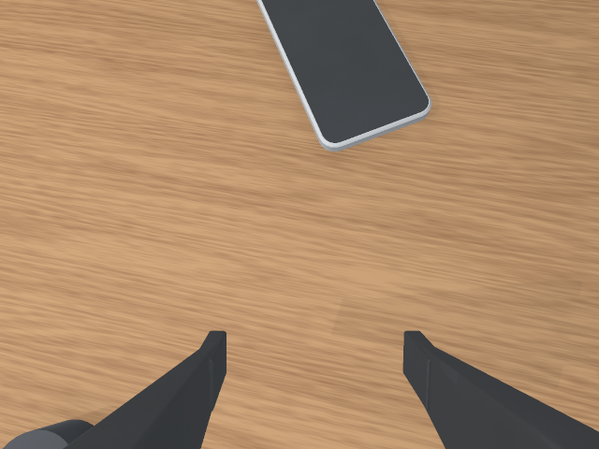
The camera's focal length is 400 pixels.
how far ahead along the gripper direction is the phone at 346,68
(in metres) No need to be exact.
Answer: Roughly 0.10 metres ahead of the tips.
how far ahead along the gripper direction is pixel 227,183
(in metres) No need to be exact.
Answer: Roughly 0.08 metres ahead of the tips.
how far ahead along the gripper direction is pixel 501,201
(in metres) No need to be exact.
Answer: Roughly 0.07 metres ahead of the tips.
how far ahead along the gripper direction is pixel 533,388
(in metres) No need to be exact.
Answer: Roughly 0.03 metres ahead of the tips.
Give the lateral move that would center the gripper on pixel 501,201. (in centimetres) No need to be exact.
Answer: Around 11 centimetres right.
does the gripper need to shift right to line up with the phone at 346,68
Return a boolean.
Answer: True
